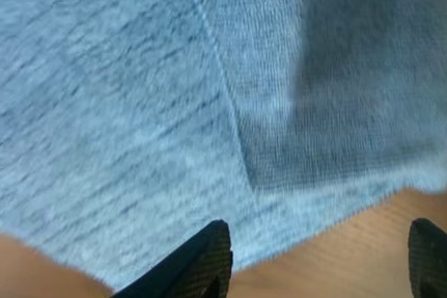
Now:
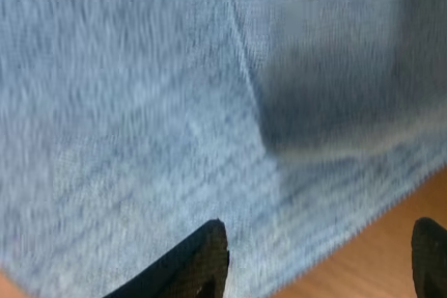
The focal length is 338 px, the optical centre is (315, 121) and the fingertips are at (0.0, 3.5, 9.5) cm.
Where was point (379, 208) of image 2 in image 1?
[346, 214]
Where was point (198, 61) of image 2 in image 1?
[191, 114]
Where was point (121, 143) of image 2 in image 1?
[125, 170]
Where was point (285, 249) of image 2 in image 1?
[265, 239]
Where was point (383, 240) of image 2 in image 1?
[349, 231]
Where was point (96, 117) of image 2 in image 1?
[103, 153]
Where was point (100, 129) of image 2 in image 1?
[106, 161]
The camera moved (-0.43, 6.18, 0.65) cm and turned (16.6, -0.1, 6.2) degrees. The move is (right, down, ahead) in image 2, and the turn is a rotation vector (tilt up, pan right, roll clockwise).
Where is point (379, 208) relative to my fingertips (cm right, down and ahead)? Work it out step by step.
Same point in image 1: (346, 214)
Lens distortion: small
Without the rotation = (346, 214) rotated by (-16.6, 0.1, -6.2) degrees = (368, 327)
Parallax in y = 327 - 208 = 119 px
Pixels from centre = 327 - 121 = 206 px
Depth = (focal length * move down - pixels from centre * move ahead) / parallax = (338 * 6.18 - 206 * 0.65) / 119 = (2088.84 - 133.9) / 119 = 1954.94 / 119 = 16.4 cm
Right of the camera = (x - centre x) * depth / focal length = (379 - 315) * 16.4 / 338 = 3.1 cm
Down from the camera = (y - centre y) * depth / focal length = (208 - 121) * 16.4 / 338 = 4.2 cm
From the fingertips = (right, down, depth) - fingertips = (3.1, 4.2, 16.4) - (0.0, 3.5, 9.5) = (3.1, 0.7, 6.9) cm
Between the fingers? no
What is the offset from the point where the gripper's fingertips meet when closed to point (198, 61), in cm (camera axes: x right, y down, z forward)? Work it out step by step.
Same point in image 1: (191, 114)
Lens distortion: small
Without the rotation = (191, 114) rotated by (-16.6, 0.1, -6.2) degrees = (192, 228)
Parallax in y = 228 - 61 = 167 px
Pixels from centre = 228 - 121 = 107 px
Depth = (focal length * move down - pixels from centre * move ahead) / parallax = (338 * 6.18 - 107 * 0.65) / 167 = (2088.84 - 69.55) / 167 = 2019.29 / 167 = 12.1 cm
Right of the camera = (x - centre x) * depth / focal length = (198 - 315) * 12.1 / 338 = -4.2 cm
Down from the camera = (y - centre y) * depth / focal length = (61 - 121) * 12.1 / 338 = -2.1 cm
From the fingertips = (right, down, depth) - fingertips = (-4.2, -2.1, 12.1) - (0.0, 3.5, 9.5) = (-4.2, -5.6, 2.6) cm
Between the fingers? no
